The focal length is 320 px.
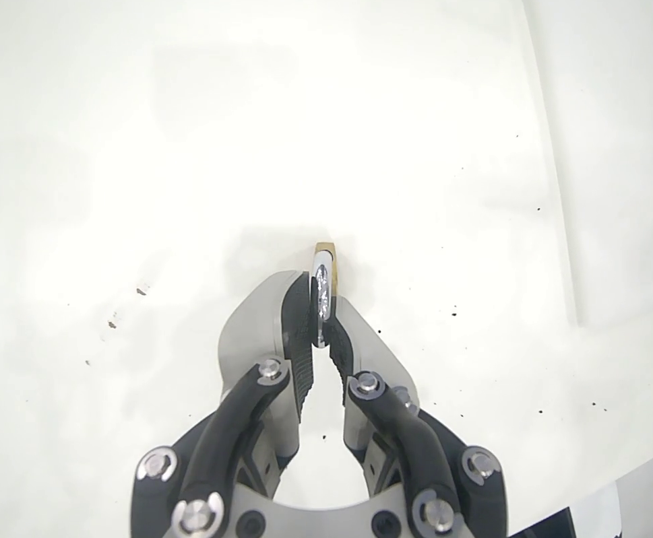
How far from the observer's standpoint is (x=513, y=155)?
0.581 ft

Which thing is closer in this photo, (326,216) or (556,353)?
(326,216)

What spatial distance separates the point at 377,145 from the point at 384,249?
0.05m

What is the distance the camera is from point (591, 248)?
0.610 feet

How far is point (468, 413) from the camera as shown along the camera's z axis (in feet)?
0.63

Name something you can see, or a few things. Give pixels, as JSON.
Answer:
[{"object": "lock", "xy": [324, 264]}]

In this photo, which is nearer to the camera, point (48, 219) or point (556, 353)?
point (48, 219)

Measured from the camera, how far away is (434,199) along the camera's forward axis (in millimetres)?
175

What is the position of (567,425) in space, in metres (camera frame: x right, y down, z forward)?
(0.164, 0.106, 0.201)

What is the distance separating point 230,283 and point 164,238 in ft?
0.13

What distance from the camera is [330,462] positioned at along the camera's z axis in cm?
18.6

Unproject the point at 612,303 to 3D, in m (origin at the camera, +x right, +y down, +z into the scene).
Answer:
(0.179, 0.021, 0.191)

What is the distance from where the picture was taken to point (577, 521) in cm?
54.8

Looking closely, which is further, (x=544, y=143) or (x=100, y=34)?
(x=544, y=143)

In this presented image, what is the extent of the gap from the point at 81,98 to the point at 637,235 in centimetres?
31.2

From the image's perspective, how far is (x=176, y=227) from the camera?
16.3 cm

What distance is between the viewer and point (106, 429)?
0.17m

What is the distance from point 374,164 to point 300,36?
0.226 ft
